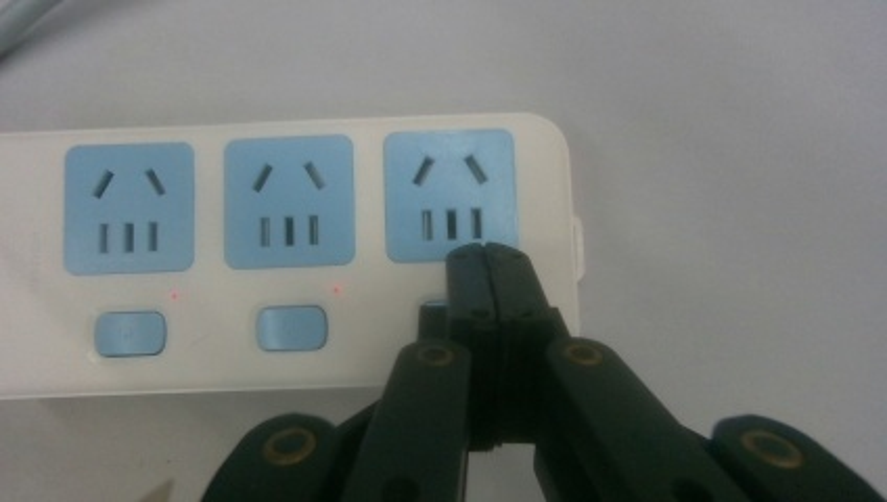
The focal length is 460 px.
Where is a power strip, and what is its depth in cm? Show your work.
Pixel: (222, 256)
Endpoints: (284, 124), (293, 387)
Size in the image = √((293 − 284)² + (387 − 124)²) = 263 px
Real size ≈ 6.9 cm
Distance from the camera = focal length × real size ÷ size in the image = 460 × 6.9 ÷ 263 = 12.1 cm
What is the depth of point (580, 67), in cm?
15.2
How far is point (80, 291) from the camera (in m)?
0.12
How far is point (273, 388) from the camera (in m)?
0.12
